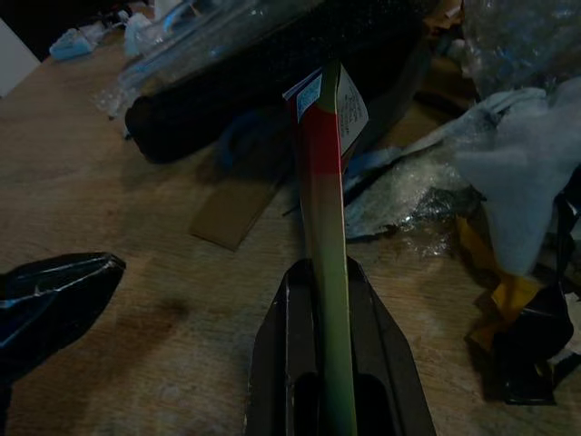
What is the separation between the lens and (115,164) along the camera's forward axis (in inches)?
12.89

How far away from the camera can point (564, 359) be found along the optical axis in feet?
0.374

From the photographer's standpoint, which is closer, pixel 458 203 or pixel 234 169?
pixel 458 203

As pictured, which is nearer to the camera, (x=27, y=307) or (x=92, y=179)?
(x=27, y=307)

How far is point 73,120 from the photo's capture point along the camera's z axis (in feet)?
1.419

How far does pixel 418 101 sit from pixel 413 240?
10.0 centimetres

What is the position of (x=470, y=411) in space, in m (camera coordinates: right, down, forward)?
(0.060, 0.066, 0.124)

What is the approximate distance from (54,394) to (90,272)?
0.113 m

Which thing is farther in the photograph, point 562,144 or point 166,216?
point 166,216

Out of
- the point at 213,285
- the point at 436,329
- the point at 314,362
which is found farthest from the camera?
the point at 213,285

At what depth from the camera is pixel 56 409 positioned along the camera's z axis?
0.607ft

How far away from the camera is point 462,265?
157mm

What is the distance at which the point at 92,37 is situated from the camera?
0.571 metres

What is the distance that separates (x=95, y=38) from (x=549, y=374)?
67.7 centimetres

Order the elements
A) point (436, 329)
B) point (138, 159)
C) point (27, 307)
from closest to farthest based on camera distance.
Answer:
point (27, 307), point (436, 329), point (138, 159)

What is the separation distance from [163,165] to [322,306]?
0.829ft

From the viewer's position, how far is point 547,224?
125mm

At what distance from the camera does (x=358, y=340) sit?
7.4 centimetres

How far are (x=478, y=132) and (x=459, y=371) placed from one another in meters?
0.094

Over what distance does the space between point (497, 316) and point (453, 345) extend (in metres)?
0.020

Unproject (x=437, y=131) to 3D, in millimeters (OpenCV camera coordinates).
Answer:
(67, -38, 169)

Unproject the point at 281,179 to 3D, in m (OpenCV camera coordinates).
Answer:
(-0.005, -0.021, 0.233)

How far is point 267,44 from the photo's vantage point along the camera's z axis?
0.655 feet
